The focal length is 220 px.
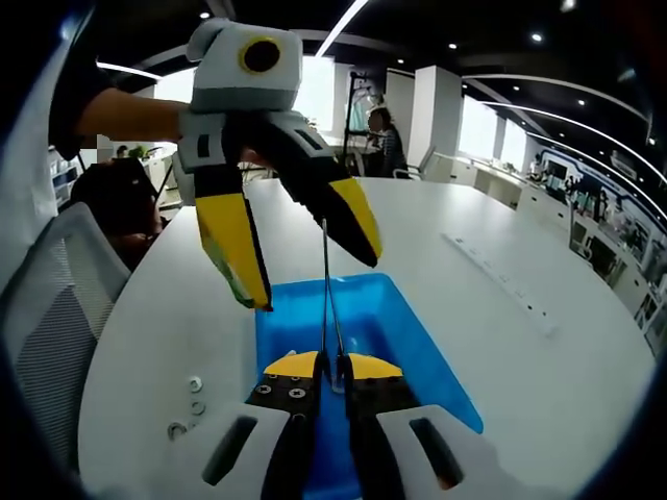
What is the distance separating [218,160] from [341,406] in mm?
182

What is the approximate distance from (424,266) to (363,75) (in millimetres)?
1893

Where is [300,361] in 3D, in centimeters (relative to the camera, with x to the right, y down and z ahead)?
(-1.6, 5.1, 9.6)

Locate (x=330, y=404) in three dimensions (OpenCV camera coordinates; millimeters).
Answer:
(-3, 116, 141)

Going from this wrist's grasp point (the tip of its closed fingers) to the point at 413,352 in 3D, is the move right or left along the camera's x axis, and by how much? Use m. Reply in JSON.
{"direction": "right", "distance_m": 0.058}

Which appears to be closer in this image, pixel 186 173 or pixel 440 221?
pixel 186 173

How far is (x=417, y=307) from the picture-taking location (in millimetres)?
241

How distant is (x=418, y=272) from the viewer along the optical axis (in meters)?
0.301

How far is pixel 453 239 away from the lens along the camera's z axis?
15.63 inches

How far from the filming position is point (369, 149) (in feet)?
6.757

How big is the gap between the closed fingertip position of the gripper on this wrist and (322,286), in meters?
0.076

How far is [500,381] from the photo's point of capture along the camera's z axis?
146 mm

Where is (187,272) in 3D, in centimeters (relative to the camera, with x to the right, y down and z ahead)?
(-21.1, 2.5, 26.2)

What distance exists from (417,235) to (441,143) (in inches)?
161.66

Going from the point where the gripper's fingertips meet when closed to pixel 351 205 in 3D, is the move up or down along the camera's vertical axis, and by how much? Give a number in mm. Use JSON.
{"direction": "up", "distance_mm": 86}

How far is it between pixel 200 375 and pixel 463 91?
554.0 cm

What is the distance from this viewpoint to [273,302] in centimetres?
18.2

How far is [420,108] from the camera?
3.310 metres

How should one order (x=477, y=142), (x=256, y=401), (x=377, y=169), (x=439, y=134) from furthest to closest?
(x=477, y=142)
(x=439, y=134)
(x=377, y=169)
(x=256, y=401)

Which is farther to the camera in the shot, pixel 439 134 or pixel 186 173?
pixel 439 134

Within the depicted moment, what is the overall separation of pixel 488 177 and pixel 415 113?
2.151 m

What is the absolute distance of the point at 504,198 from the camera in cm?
240.2

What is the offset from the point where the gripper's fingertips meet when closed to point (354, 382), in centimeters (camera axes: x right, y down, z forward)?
(0.4, -1.0, -4.8)

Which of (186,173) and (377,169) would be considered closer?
(186,173)

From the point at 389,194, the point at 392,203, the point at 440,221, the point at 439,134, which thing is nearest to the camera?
the point at 440,221

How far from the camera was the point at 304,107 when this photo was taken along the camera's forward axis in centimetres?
325.0

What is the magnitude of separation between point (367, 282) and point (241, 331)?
0.134 metres
